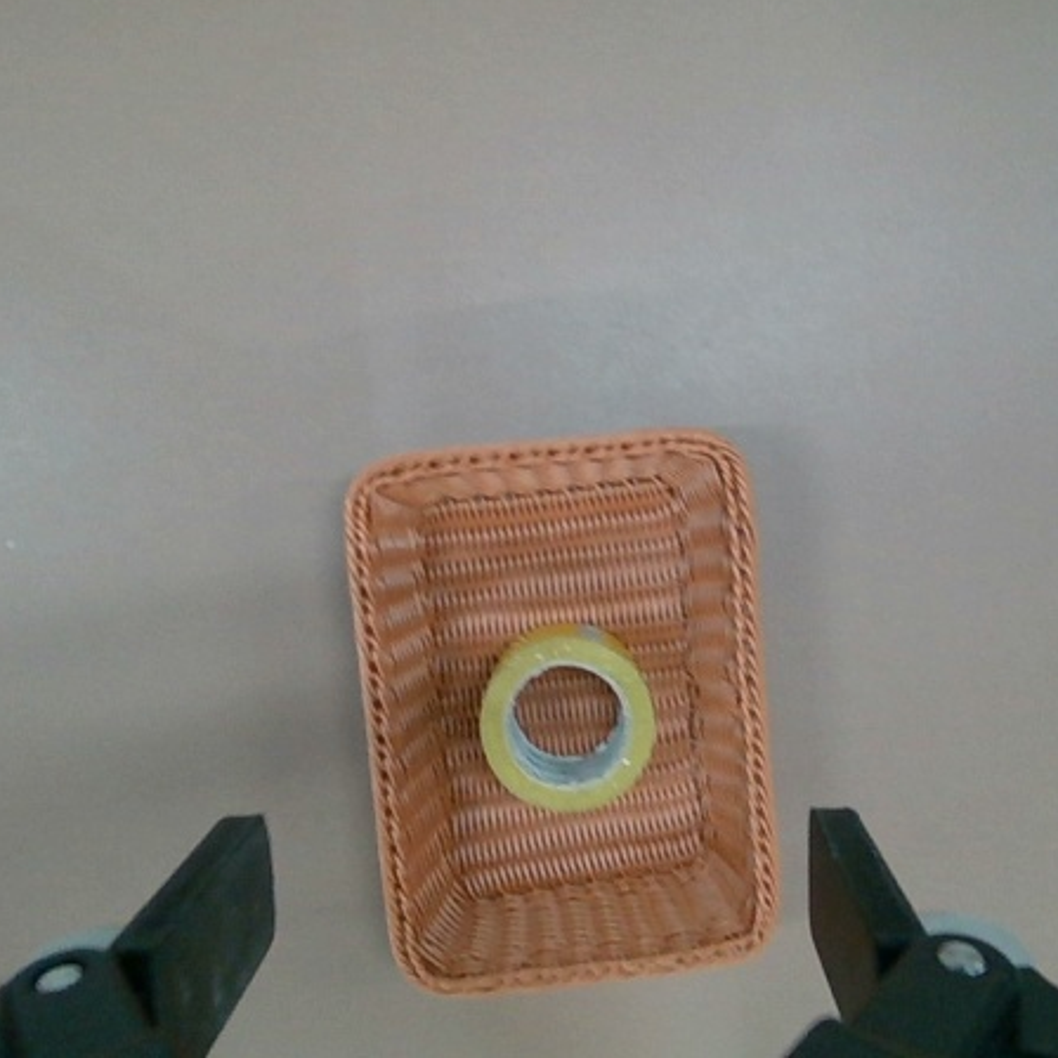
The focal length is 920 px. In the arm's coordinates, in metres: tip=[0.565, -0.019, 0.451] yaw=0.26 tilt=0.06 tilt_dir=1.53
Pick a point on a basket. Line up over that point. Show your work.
Basket: pixel (612, 532)
Going straight down, the gripper lands at: (566, 548)
Gap right in the picture ≈ 0.031 m
Gap up in the picture ≈ 0.010 m
Picture right, in the arm's axes = (cos(yaw), sin(yaw)) = (cos(0.26), sin(0.26)) = (0.966, 0.257)
Picture up, in the arm's axes = (-sin(yaw), cos(yaw)) = (-0.257, 0.966)
Move = gap right × picture right + gap up × picture up = 0.031 × (0.966, 0.257) + 0.010 × (-0.257, 0.966) = (0.027, 0.018) m
Target = tip + move = (0.565, -0.019) + (0.027, 0.018) = (0.592, -0.001) m
Length of the move = √(0.027² + 0.018²) = 0.032 m
Lined up already (within 0.02 m)? 0.032 ≥ 0.02, so no
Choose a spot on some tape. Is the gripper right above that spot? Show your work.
Tape: pixel (551, 780)
Going straight down, the gripper lands at: (566, 548)
Gap right in the picture ≈ -0.012 m
Gap up in the picture ≈ -0.145 m
Picture right, in the arm's axes = (cos(yaw), sin(yaw)) = (cos(0.26), sin(0.26)) = (0.966, 0.257)
Picture up, in the arm's axes = (-sin(yaw), cos(yaw)) = (-0.257, 0.966)
Move = gap right × picture right + gap up × picture up = -0.012 × (0.966, 0.257) + (-0.145) × (-0.257, 0.966) = (0.026, -0.143) m
Target = tip + move = (0.565, -0.019) + (0.026, -0.143) = (0.591, -0.162) m
Length of the move = √(0.026² + (-0.143)²) = 0.145 m
Lined up (within 0.02 m)? 0.145 ≥ 0.02, so no
